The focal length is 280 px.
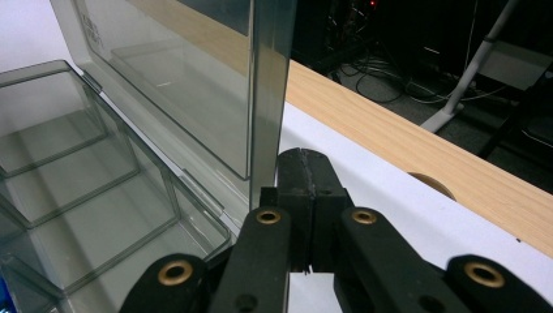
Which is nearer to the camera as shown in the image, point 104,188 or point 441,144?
point 104,188

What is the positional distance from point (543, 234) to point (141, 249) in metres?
0.263

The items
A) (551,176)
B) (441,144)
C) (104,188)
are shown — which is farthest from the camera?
(551,176)

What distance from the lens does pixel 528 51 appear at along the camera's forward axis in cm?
109.0

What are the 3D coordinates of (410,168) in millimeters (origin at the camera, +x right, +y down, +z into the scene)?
(113, 11, 238)

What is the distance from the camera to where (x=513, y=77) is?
45.61 inches

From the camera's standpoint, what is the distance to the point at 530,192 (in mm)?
226

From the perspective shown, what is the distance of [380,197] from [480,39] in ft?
5.049

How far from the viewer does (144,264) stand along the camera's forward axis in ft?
0.459

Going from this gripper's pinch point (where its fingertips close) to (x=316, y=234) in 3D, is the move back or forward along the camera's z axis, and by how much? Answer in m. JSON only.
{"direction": "back", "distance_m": 0.034}

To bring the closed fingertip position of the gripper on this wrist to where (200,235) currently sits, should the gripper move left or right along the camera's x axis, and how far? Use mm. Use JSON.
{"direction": "left", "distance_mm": 49}

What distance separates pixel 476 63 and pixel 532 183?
0.543 meters

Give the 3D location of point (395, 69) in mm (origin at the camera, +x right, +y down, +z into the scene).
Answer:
(705, -507, 1660)

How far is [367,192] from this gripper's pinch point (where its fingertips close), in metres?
0.089

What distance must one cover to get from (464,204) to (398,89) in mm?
1512

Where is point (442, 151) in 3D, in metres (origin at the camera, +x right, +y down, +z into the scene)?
(0.151, -0.004, 0.256)

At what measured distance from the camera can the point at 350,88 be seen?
1.551 metres

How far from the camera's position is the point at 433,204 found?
178mm

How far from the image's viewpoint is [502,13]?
1.074m

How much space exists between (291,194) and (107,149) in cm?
16.8

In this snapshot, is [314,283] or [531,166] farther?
[531,166]

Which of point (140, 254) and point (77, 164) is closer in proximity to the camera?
point (140, 254)

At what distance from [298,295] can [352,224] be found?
85 mm

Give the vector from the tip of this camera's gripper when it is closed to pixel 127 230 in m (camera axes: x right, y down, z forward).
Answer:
(-0.089, 0.034, 0.040)

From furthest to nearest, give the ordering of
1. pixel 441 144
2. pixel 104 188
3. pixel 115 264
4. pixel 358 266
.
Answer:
1. pixel 441 144
2. pixel 104 188
3. pixel 115 264
4. pixel 358 266

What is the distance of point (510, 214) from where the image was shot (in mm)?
210

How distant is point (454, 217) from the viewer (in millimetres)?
171
